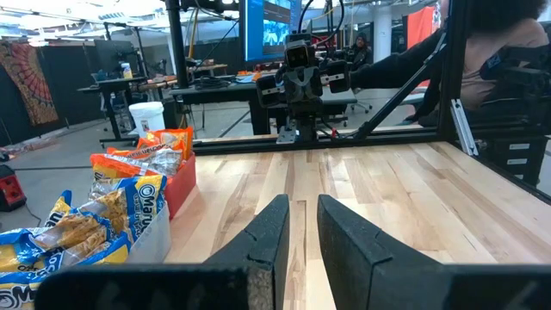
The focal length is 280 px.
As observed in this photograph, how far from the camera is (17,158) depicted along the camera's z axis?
165.24 inches

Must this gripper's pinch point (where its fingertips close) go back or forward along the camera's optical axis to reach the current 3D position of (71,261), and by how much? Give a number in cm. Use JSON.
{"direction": "forward", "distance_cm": 15.2}

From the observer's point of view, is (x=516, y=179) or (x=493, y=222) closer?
(x=493, y=222)

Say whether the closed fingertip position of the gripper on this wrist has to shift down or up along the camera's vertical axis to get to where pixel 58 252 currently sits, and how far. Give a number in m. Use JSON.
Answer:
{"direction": "down", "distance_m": 0.072}

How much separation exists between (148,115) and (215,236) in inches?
158.82

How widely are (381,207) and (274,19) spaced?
1.01 meters

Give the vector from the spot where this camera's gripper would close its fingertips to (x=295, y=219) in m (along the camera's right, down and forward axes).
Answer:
(0.019, 0.080, 0.340)

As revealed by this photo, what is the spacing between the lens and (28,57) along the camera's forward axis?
4634 millimetres

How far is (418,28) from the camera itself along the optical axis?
181.21 inches

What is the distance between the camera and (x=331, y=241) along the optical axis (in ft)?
0.28

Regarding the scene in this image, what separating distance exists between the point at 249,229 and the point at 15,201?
3.66m

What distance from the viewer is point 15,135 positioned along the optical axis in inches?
175.97

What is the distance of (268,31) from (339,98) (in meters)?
0.41

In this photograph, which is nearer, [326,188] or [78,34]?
[326,188]

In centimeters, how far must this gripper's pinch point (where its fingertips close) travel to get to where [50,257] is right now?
27.6

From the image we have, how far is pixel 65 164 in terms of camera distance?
146.63 inches

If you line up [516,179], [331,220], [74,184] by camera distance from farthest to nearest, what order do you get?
[74,184]
[516,179]
[331,220]

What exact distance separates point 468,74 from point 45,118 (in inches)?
244.28

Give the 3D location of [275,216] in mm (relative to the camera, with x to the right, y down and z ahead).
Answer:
(-1, 18, 84)

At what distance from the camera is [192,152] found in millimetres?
607

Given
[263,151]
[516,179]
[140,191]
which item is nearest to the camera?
[140,191]

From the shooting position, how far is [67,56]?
491.5 centimetres

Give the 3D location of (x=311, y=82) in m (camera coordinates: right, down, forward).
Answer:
(0.066, -0.149, 0.551)

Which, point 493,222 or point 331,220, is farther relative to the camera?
point 493,222

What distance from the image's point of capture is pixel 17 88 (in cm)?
453.4

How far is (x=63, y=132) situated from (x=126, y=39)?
2156mm

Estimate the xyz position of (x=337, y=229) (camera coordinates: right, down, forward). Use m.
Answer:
(0.017, 0.020, 0.078)
